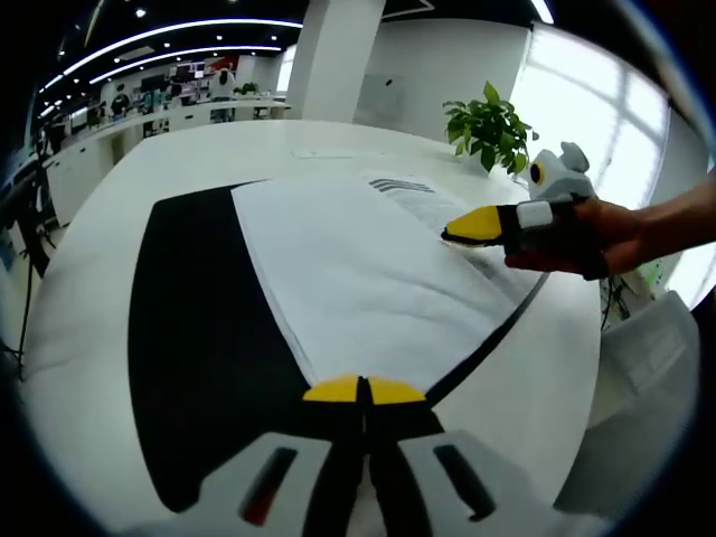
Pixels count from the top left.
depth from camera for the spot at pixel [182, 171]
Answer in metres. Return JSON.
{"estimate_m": 0.290}
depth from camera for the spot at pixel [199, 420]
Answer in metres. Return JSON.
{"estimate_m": 0.081}
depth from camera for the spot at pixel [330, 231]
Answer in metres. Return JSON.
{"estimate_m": 0.224}
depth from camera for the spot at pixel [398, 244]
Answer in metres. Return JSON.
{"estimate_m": 0.228}
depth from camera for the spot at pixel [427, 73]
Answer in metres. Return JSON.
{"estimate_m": 2.146}
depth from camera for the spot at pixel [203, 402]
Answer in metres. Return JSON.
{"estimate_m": 0.089}
